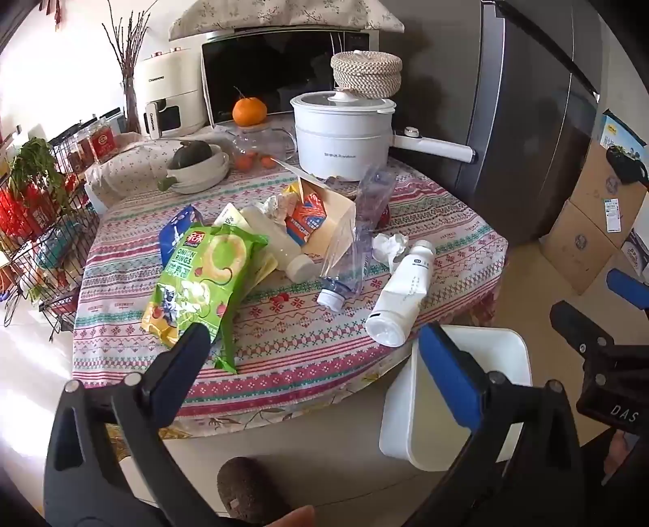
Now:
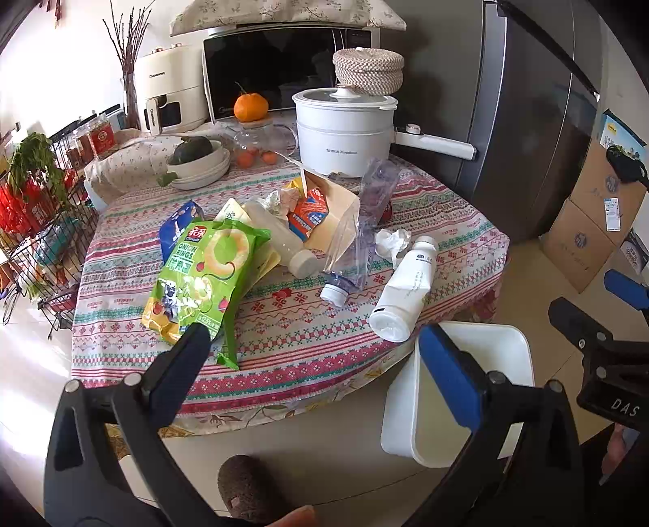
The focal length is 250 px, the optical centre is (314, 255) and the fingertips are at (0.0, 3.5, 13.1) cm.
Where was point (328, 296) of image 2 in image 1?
[324, 301]
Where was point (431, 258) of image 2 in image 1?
[428, 262]
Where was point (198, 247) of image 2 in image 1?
[196, 252]
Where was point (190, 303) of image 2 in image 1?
[189, 308]
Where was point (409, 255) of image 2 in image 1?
[406, 259]
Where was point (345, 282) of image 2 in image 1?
[341, 287]
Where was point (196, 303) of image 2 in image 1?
[194, 307]
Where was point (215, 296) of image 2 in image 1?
[213, 301]
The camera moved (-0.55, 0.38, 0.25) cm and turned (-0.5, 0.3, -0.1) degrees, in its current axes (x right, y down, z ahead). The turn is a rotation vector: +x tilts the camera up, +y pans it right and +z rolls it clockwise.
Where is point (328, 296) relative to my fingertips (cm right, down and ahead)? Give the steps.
Same point in image 1: (324, 301)
Lens distortion: small
With the camera's turn undone = (324, 301) rotated by (0.5, -0.3, 0.1) degrees = (323, 299)
Shift in x = 323 − 328 = -5 px, too small to triangulate
Estimated depth ≈ 29.1 cm
Right of the camera = (x − centre x) × depth ÷ focal length = (328 − 314) × 29.1 ÷ 250 = 1.6 cm
Down from the camera = (y − centre y) × depth ÷ focal length = (296 − 255) × 29.1 ÷ 250 = 4.8 cm
Offset = (right, down, depth) − fingertips = (1.6, 4.8, 29.1) − (0.0, 3.5, 13.1) = (1.6, 1.3, 16.0) cm
Would closing now pinch that exact spot? no
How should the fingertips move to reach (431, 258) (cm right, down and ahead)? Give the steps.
Same point in image 1: (428, 262)
Lens distortion: small
With the camera's turn undone = (428, 262) rotated by (0.5, -0.3, 0.1) degrees = (426, 260)
Shift in x = 426 − 431 = -5 px, too small to triangulate
Estimated depth ≈ 30.5 cm
Right of the camera ≈ 15.6 cm
Down from the camera ≈ 0.4 cm
Offset = (right, down, depth) − fingertips = (15.6, 0.4, 30.5) − (0.0, 3.5, 13.1) = (15.6, -3.1, 17.4) cm
Would closing now pinch that exact spot? no
